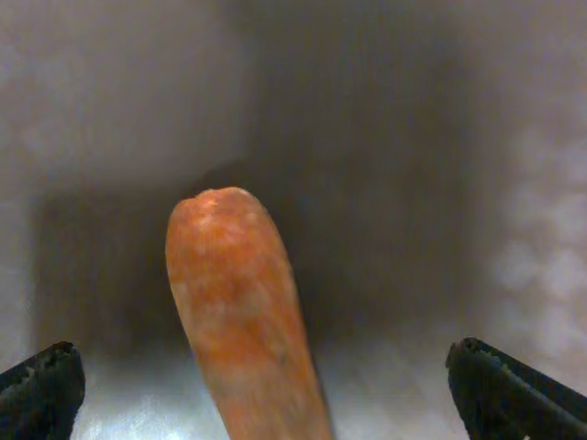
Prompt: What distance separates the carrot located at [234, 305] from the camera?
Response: 9.2cm

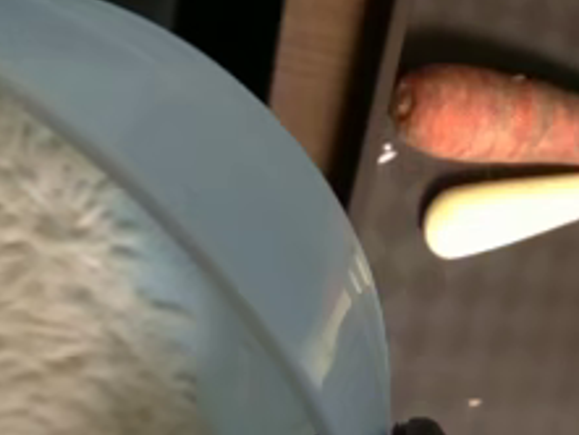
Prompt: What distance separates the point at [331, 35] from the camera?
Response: 23.3cm

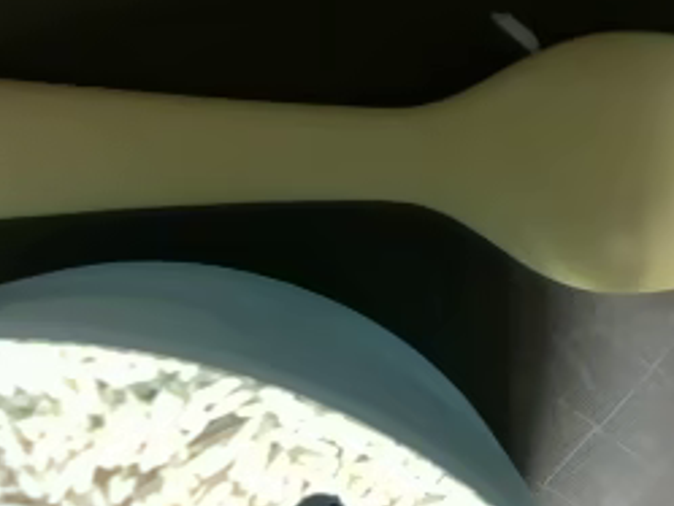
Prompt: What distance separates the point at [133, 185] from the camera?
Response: 11.6cm

